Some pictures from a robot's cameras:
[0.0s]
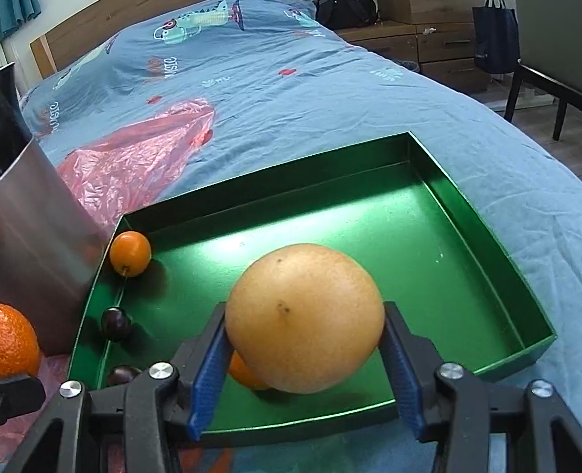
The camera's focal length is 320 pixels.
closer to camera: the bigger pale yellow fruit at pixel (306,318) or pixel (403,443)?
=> The bigger pale yellow fruit at pixel (306,318), it seems.
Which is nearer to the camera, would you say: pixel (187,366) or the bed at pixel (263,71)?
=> Pixel (187,366) sits closer.
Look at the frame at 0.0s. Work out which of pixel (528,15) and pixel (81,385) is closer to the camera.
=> Pixel (81,385) is closer to the camera.
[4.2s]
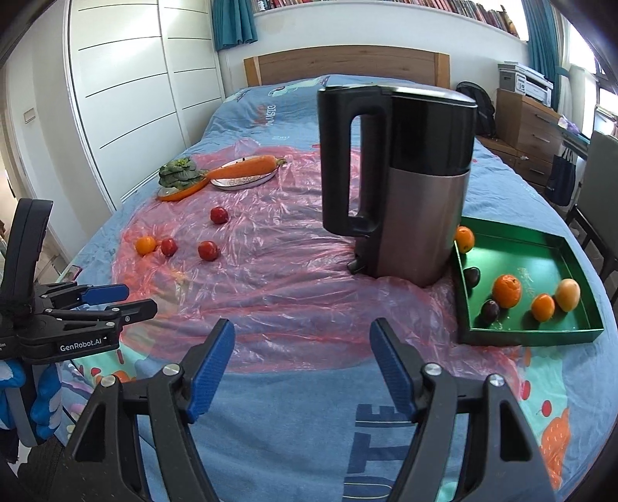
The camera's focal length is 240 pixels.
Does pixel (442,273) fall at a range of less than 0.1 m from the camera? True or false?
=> false
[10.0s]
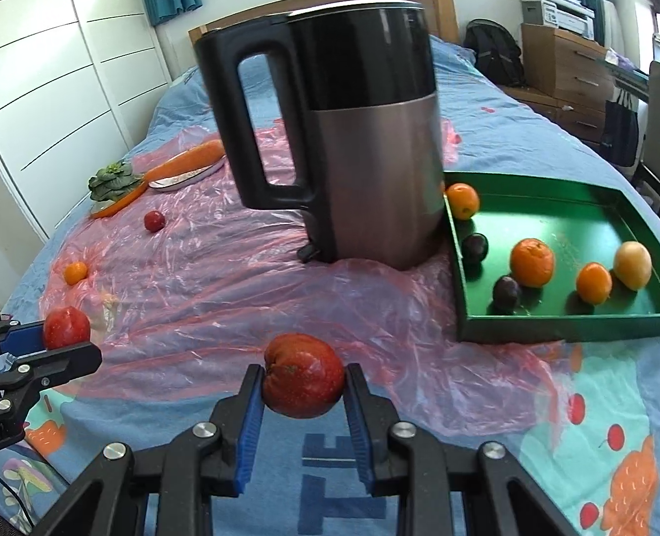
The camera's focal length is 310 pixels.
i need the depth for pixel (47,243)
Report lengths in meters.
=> Looks like 0.555 m.
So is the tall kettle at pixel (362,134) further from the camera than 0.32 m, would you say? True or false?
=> false
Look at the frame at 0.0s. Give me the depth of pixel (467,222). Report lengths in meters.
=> It's roughly 0.199 m from the lens.
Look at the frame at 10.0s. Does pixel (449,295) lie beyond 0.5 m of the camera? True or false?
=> false
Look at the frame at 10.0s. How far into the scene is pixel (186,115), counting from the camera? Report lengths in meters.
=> Roughly 1.087 m from the viewpoint.
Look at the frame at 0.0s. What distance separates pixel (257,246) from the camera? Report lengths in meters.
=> Looks like 0.262 m.
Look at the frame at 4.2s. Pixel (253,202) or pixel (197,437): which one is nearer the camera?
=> Going with pixel (197,437).
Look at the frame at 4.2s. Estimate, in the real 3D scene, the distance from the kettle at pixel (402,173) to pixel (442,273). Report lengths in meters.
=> They're about 0.165 m apart.
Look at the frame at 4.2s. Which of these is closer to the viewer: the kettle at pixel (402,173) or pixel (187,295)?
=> It's the kettle at pixel (402,173).
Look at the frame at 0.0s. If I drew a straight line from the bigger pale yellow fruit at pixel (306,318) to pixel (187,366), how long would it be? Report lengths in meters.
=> Close to 0.036 m.
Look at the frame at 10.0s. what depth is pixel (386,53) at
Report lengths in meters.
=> About 0.163 m from the camera.
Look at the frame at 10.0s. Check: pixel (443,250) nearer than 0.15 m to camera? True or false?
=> false
